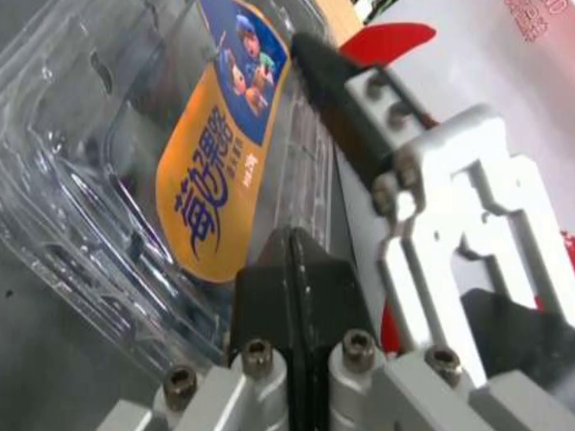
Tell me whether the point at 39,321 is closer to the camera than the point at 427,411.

No.

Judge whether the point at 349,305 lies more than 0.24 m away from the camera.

No.

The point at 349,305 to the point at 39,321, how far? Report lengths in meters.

0.08 m.

